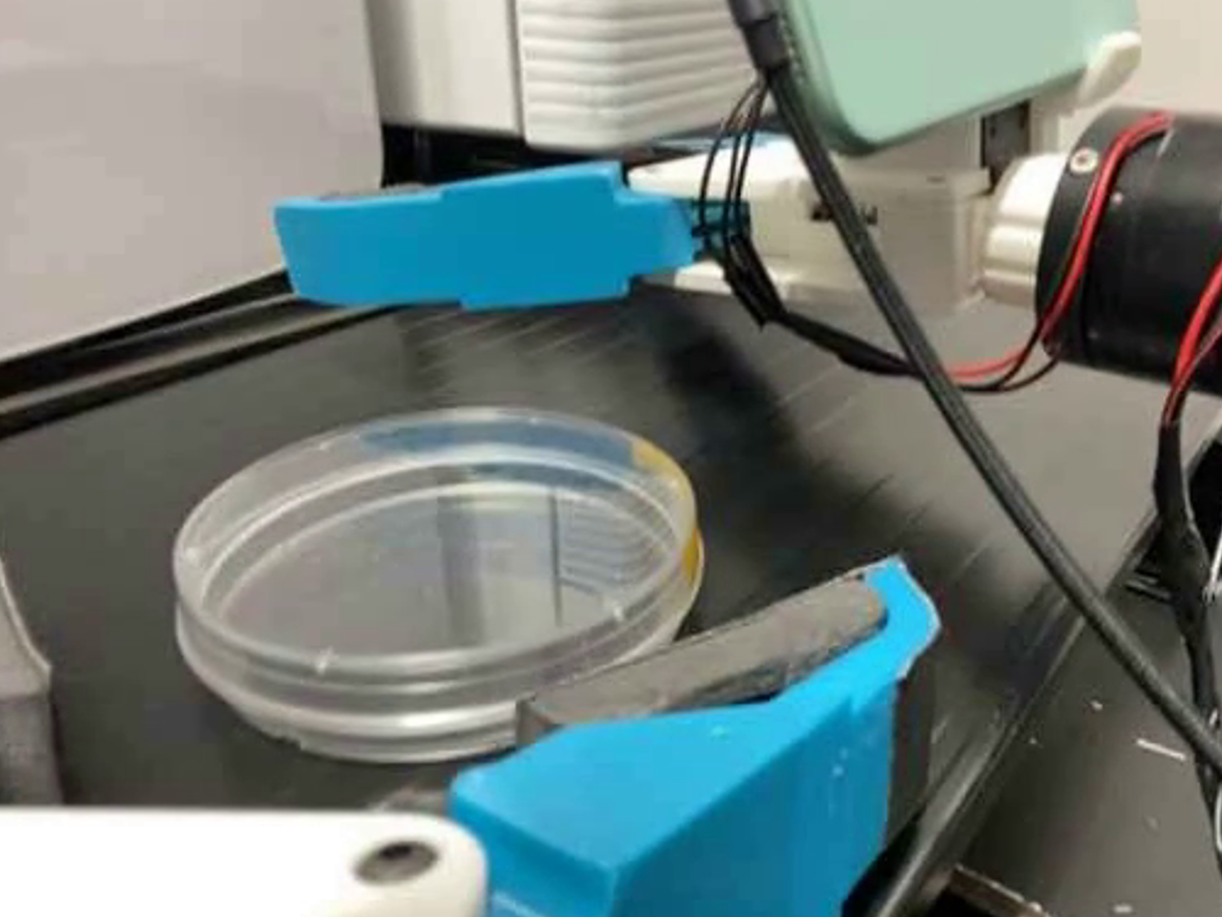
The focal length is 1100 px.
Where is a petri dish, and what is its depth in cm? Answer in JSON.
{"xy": [426, 663], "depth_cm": 17.0}
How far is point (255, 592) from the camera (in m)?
0.21
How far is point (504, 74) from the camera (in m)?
0.47
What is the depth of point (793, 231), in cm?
27.9
